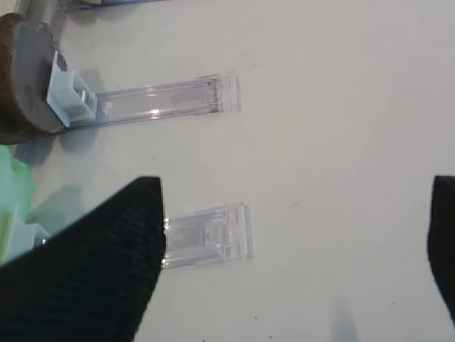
Q1. How far is the leaf at column 2, row 197 from my fingertips?
A1. 8.7 inches away.

